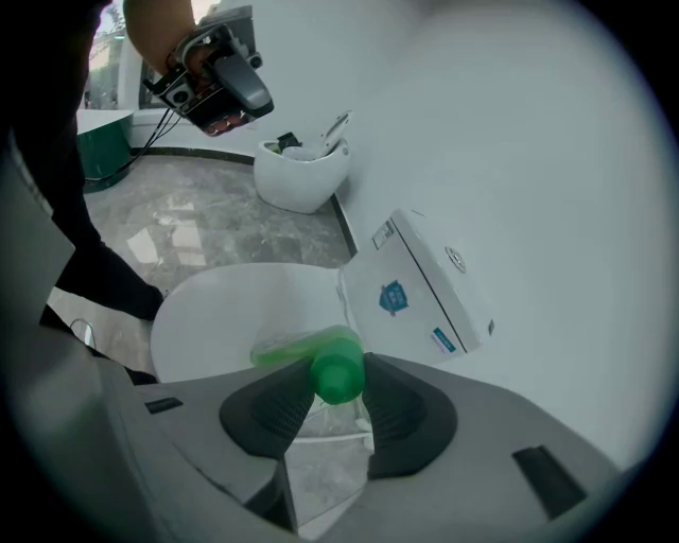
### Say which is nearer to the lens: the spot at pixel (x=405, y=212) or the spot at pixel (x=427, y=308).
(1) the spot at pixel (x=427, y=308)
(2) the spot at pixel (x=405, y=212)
1

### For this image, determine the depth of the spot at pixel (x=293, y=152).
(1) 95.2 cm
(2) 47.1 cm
1

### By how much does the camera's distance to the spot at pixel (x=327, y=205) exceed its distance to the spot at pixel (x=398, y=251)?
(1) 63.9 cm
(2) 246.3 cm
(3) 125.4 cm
3

